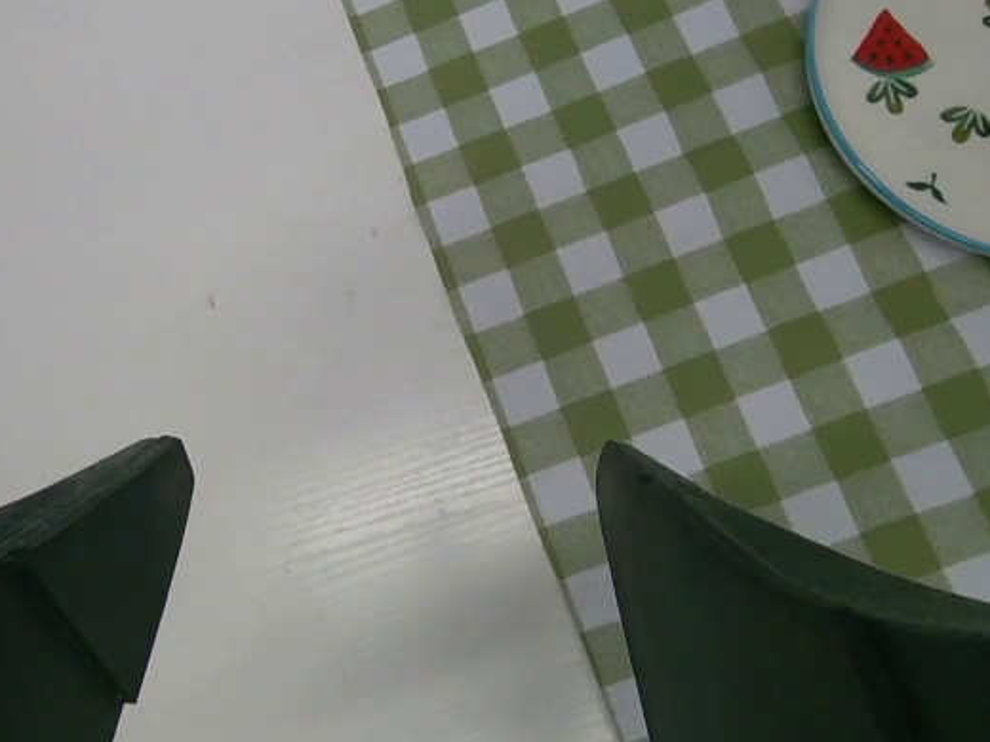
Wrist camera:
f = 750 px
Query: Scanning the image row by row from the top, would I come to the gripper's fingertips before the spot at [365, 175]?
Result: No.
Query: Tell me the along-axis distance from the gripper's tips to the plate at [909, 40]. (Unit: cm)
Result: The approach-axis offset between the TCP and the plate at [909, 40] is 26.1 centimeters.
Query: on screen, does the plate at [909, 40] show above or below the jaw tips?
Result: In the photo, the plate at [909, 40] is above the jaw tips.
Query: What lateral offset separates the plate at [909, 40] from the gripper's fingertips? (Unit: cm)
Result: For the fingers to line up with the plate at [909, 40], the hand should shift 23.5 centimeters right.
